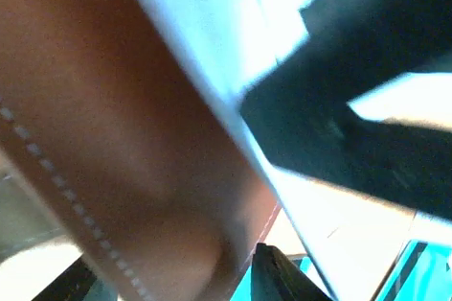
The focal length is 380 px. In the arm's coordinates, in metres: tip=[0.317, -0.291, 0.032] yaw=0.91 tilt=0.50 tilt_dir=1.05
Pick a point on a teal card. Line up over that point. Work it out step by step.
Teal card: at (429, 274)
Going straight down, the gripper lands at: (184, 265)
Gap right in the image: about 0.175 m
Gap up in the image: about -0.095 m
Image right, in the arm's axes = (cos(yaw), sin(yaw)) = (cos(0.91), sin(0.91)) = (0.614, 0.790)
Image up, in the arm's axes = (-sin(yaw), cos(yaw)) = (-0.790, 0.614)
Move = gap right * image right + gap up * image up = 0.175 * (0.614, 0.790) + (-0.095) * (-0.790, 0.614) = (0.182, 0.080) m
New position = tip + move = (0.317, -0.291) + (0.182, 0.080) = (0.499, -0.211) m
Distance to move = sqrt(0.182^2 + 0.080^2) = 0.199 m
Lined up before moving (within 0.02 m)? 0.199 >= 0.02, so no
